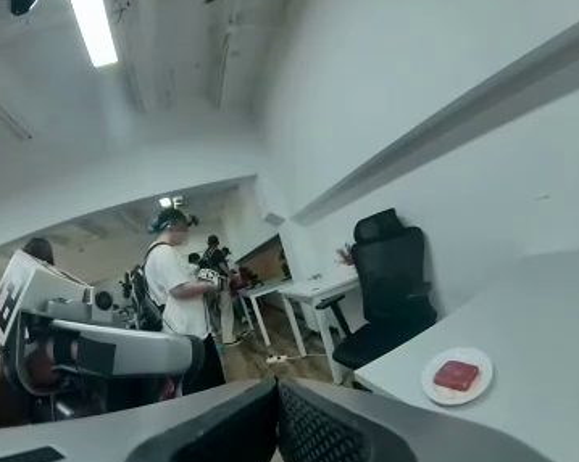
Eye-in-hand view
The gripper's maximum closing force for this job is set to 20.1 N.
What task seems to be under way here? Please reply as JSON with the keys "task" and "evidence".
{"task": "possibly picking up or placing an item on a table", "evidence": "dark gripper fingers are in the foreground near a table holding a round dish with a red item on it"}

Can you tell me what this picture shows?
It shows a white-walled workspace seen past a gripper, with people standing in the background, a black office chair, white tables, and a red block-like item on a white plate.

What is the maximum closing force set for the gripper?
20.1 N

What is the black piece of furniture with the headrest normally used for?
It is an office chair, used for sitting at a desk.

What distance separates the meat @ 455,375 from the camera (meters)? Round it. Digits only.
0.3

